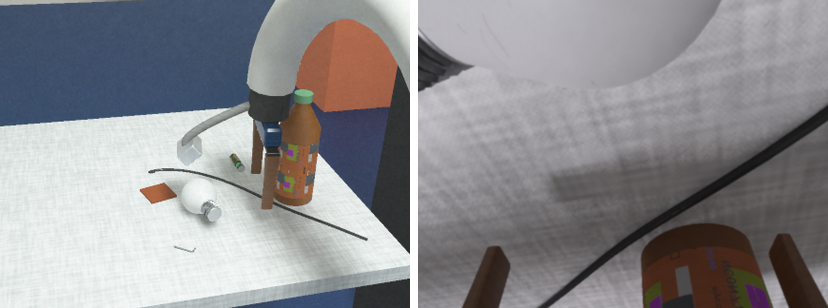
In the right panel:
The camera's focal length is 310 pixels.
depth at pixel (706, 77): 113 millimeters
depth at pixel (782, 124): 126 millimeters
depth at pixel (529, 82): 115 millimeters
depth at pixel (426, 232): 173 millimeters
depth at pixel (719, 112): 123 millimeters
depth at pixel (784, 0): 96 millimeters
